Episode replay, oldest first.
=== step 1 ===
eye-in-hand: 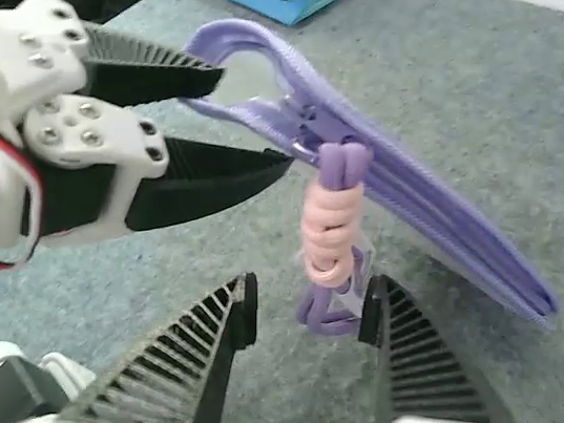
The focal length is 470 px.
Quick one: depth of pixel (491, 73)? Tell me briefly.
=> That's 41.1 cm.
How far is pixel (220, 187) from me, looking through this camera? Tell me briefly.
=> That's 16.4 cm.
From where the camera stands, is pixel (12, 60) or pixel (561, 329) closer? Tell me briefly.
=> Pixel (12, 60) is nearer.
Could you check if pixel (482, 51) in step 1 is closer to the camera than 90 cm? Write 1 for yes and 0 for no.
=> 1
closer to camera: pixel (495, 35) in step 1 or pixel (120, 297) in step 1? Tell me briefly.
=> Pixel (120, 297) in step 1 sits closer.
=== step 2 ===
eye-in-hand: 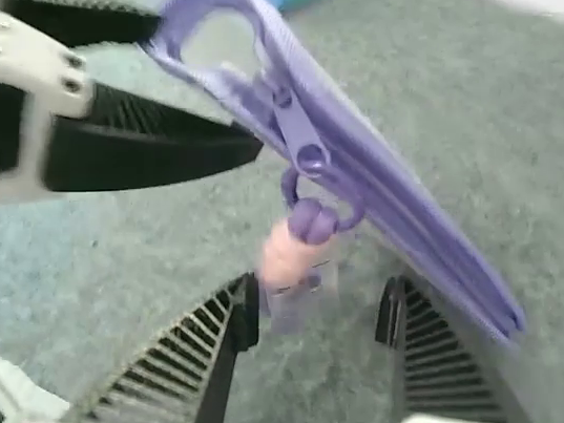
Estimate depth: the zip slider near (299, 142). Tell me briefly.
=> 13.4 cm, roughly.
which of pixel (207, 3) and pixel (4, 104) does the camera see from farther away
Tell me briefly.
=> Pixel (207, 3) is further away.
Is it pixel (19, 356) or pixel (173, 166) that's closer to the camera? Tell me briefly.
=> Pixel (173, 166) is nearer.
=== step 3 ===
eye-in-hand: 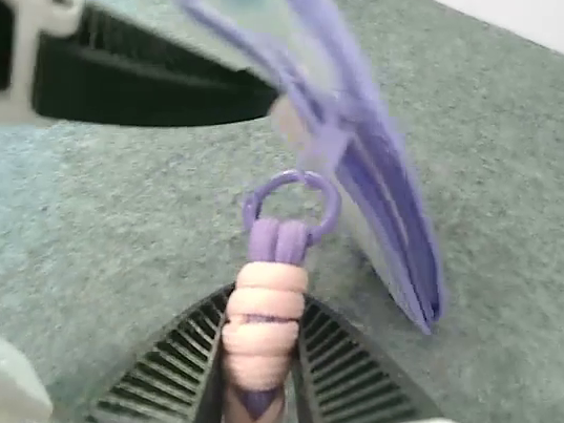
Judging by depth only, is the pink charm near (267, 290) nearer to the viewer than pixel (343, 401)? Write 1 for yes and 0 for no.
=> 0
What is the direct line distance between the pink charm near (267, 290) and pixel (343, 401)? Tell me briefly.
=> Roughly 3.0 cm.
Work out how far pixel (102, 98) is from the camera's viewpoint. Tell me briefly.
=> Roughly 11.7 cm from the viewpoint.
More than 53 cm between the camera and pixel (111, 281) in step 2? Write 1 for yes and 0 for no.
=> 0
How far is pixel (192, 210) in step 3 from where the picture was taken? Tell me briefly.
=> Depth: 34.7 cm.
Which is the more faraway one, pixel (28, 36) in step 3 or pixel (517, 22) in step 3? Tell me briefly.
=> That's pixel (517, 22) in step 3.
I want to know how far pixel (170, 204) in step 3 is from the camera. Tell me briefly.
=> 35.2 cm.
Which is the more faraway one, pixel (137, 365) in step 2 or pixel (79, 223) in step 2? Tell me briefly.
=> Pixel (79, 223) in step 2 is farther.
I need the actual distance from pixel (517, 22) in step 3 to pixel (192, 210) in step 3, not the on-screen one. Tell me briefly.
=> Roughly 36.8 cm.
